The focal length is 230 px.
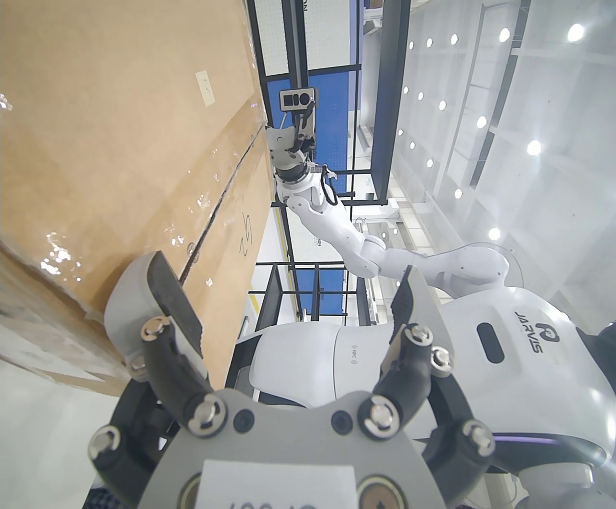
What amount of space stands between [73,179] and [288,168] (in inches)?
14.37

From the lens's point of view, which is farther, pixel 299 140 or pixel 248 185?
pixel 299 140

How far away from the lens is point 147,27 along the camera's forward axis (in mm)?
96

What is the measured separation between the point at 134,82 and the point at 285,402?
517mm

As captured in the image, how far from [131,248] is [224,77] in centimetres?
17.1

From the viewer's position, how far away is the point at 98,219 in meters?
0.079

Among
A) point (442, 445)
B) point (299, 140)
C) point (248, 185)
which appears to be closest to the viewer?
point (442, 445)

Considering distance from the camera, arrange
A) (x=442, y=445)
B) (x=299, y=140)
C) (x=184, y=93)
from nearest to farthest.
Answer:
(x=442, y=445) → (x=184, y=93) → (x=299, y=140)

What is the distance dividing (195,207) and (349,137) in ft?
10.154

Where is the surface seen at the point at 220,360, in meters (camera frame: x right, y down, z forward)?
(-0.059, 0.080, 0.181)

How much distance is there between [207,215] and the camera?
6.31 inches

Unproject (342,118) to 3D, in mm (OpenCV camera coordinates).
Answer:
(549, -1612, 2609)

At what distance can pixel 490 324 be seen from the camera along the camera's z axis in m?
0.361

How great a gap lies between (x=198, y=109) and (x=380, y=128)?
3.231 feet

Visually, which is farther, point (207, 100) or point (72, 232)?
point (207, 100)

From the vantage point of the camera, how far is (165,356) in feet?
0.233

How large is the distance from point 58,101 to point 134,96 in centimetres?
3.8

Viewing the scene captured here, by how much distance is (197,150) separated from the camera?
0.146 m

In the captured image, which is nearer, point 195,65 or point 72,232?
point 72,232

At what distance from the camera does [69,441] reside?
0.207 m

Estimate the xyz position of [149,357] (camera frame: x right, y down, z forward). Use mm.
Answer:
(-45, 31, 70)

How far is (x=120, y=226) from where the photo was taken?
0.292 feet

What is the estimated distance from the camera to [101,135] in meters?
0.079
